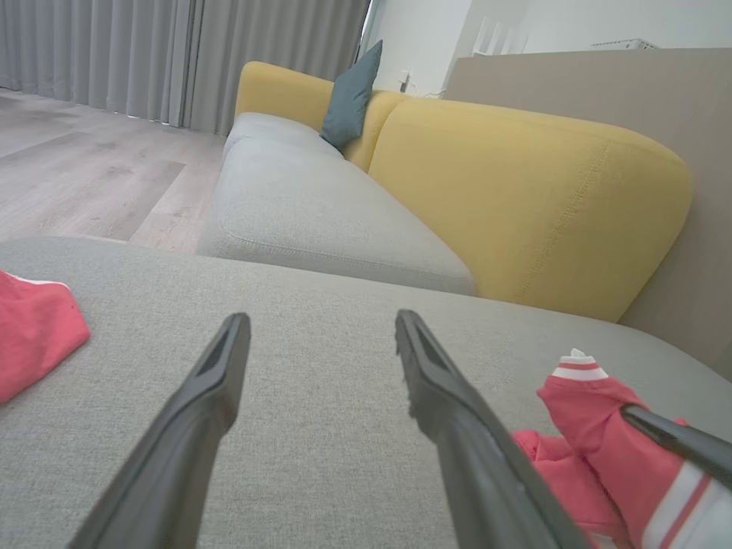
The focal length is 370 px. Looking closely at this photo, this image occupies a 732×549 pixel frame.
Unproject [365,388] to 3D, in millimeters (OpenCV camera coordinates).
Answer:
(0, 94, 305)

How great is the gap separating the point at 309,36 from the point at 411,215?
10.094 ft

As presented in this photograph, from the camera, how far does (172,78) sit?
10.232 ft

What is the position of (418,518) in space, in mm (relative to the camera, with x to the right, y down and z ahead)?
(32, 149, 224)

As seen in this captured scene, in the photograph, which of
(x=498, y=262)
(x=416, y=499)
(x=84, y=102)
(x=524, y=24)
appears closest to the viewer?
(x=416, y=499)

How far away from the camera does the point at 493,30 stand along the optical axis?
1.815m

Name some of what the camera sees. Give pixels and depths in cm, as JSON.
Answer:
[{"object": "garment", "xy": [595, 443], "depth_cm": 23.1}, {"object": "teal pillow", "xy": [351, 98], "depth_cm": 186.8}, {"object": "yellow backrest", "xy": [519, 190], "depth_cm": 81.6}]

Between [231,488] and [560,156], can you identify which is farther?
[560,156]

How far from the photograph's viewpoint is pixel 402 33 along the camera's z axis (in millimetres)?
2511

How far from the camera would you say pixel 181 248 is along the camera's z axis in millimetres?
1225

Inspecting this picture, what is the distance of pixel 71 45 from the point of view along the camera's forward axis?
2813 millimetres

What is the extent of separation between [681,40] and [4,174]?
238.7 centimetres

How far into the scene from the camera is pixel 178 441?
0.062 meters

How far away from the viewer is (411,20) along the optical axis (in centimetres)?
239.3

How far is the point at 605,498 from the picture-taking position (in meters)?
0.224

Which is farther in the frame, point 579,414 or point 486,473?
point 579,414

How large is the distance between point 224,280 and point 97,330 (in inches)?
5.90

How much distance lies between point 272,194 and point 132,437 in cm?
67.0
